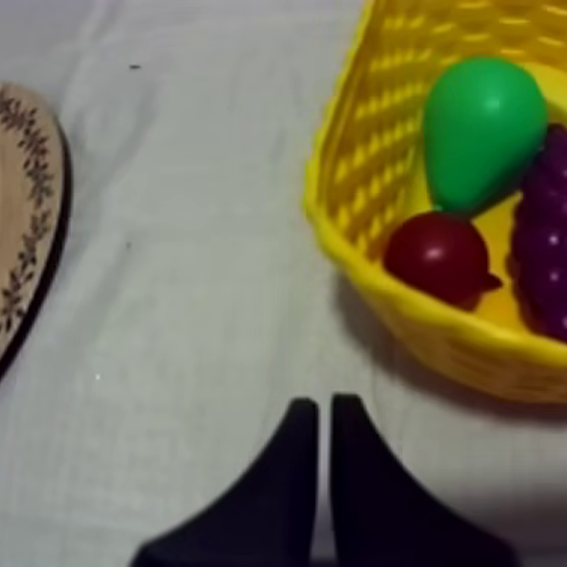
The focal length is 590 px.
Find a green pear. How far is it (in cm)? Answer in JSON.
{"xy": [480, 128], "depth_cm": 26.2}
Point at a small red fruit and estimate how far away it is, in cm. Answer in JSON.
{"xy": [438, 254], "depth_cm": 24.6}
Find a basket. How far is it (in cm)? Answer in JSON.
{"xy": [533, 362], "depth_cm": 16.1}
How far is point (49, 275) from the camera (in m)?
0.306
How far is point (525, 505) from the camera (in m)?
0.235
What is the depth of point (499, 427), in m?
0.252
